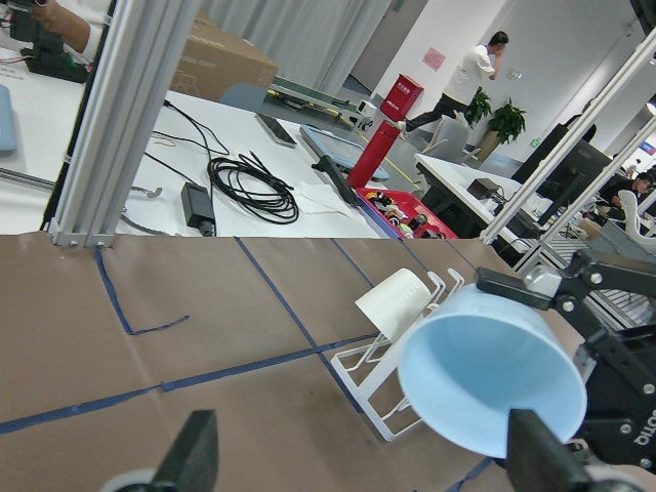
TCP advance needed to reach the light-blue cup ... 6 inches
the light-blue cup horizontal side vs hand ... Right
